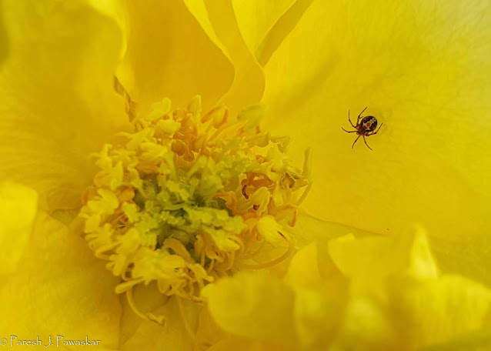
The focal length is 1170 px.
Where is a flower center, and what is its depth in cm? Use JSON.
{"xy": [192, 198], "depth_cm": 10.6}
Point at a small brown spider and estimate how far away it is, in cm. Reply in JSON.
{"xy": [363, 127], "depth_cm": 11.3}
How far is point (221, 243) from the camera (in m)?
0.105
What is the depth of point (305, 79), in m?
0.115
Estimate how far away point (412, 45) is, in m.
0.112
